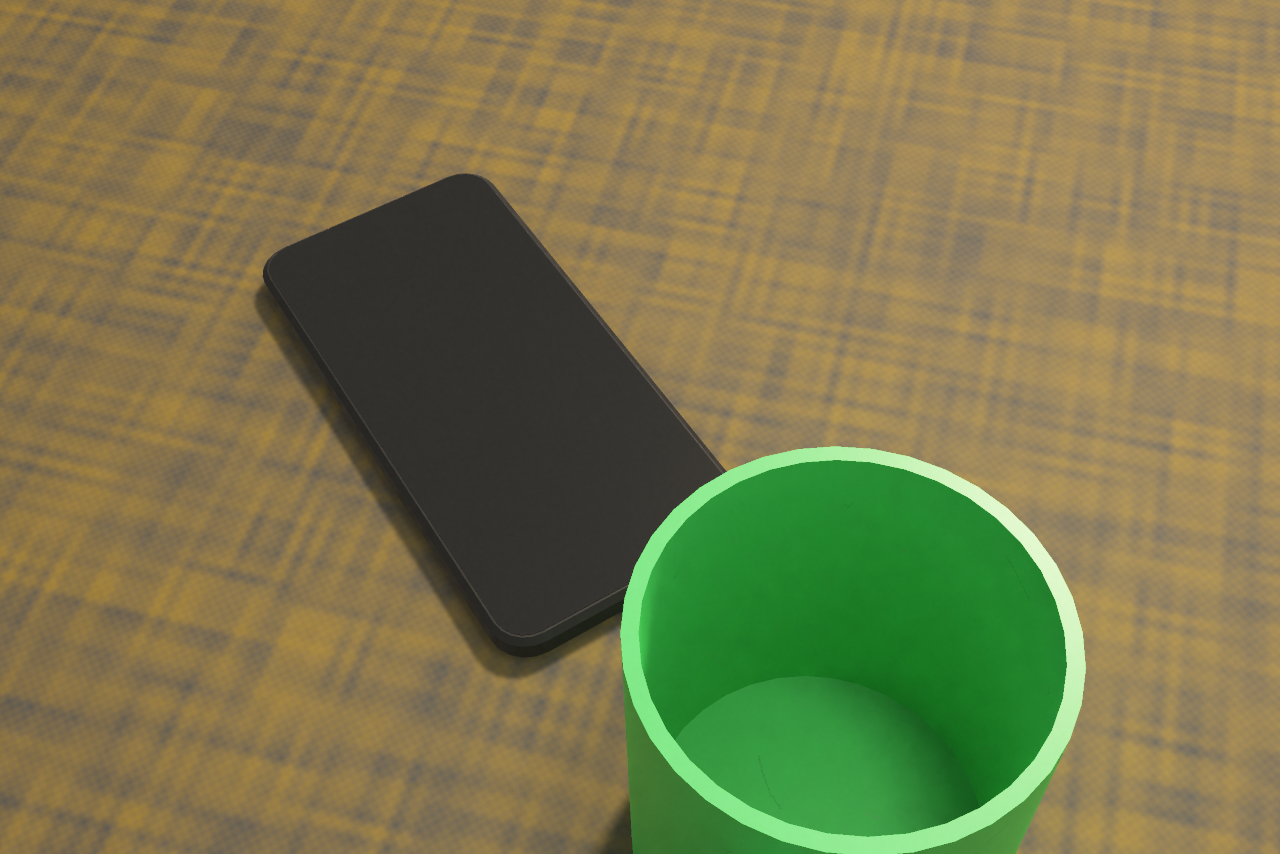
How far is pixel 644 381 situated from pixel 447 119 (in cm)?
12.2

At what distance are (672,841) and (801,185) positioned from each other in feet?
0.746

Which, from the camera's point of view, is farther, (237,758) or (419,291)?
(419,291)

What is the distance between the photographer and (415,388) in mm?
386

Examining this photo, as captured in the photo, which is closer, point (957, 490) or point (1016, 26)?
point (957, 490)

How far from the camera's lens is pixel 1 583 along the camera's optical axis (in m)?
0.364

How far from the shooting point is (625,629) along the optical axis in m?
0.255

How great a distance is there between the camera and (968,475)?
1.239ft

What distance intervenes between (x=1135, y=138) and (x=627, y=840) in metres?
0.258

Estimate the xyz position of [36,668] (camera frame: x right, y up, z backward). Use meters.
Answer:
(-0.137, -0.055, -0.350)

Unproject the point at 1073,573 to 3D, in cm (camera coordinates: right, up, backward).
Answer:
(10.2, -3.4, -36.0)

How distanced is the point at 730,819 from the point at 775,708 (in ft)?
0.332

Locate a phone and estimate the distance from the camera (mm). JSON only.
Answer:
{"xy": [492, 404], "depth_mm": 383}

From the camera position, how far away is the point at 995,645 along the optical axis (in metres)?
0.289

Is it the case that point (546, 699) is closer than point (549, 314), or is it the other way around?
point (546, 699)

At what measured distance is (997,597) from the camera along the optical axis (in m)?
0.280

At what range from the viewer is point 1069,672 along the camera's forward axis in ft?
0.817

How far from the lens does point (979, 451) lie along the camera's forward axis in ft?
1.253
